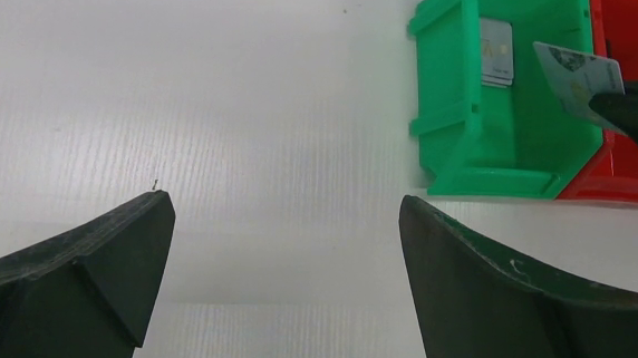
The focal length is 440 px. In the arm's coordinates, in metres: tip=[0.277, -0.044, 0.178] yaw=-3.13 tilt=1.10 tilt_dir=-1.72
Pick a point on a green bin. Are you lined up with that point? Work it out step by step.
Green bin: at (508, 142)
Spot straight below the gripper: (220, 216)
Offset right in the image ≈ 0.252 m
Offset up in the image ≈ 0.071 m
Image right, in the arm's axes = (cos(yaw), sin(yaw)) = (cos(-3.13), sin(-3.13)) = (-1.000, -0.012)
Image up, in the arm's axes = (-sin(yaw), cos(yaw)) = (0.012, -1.000)
Move = offset right × image right + offset up × image up = 0.252 × (-1.000, -0.012) + 0.071 × (0.012, -1.000) = (-0.251, -0.074) m
New position = tip + move = (0.277, -0.044) + (-0.251, -0.074) = (0.026, -0.118) m
Length of the move = √((-0.251)² + (-0.074)²) = 0.262 m
Lined up (within 0.02 m)? 0.262 ≥ 0.02, so no
